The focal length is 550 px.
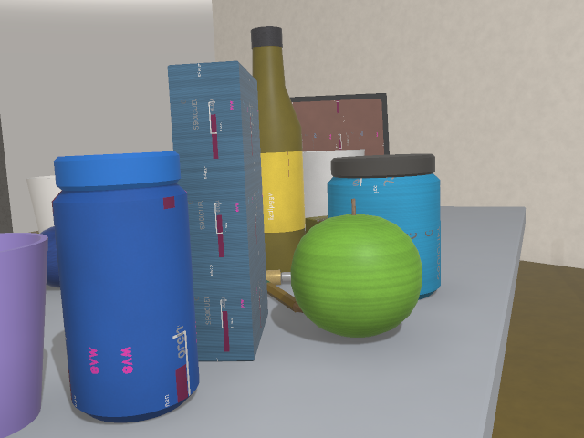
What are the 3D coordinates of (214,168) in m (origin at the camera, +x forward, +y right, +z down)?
(0.296, -0.042, -0.028)

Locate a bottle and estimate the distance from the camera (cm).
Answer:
[278,151], 50.7 cm

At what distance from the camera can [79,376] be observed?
24.1 cm

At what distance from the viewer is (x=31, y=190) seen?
0.548 meters

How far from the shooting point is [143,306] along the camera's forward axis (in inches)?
9.24

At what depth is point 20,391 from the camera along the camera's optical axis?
0.778ft

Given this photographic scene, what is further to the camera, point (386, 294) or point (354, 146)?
point (354, 146)

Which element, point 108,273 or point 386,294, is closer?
point 108,273

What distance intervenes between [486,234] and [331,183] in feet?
1.109

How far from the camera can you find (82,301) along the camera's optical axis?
23.3 cm

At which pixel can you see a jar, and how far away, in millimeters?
(126, 284), 231 millimeters

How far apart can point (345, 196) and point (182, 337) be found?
199mm

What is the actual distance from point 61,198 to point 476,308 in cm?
29.0

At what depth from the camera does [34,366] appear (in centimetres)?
24.4

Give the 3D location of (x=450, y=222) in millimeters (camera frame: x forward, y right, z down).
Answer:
(805, 230, 5)

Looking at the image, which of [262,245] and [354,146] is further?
[354,146]

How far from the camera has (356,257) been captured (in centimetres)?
31.1

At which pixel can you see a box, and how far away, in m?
(222,203), 0.299 m

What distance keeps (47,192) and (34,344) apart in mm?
333

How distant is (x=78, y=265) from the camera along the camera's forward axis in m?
0.231
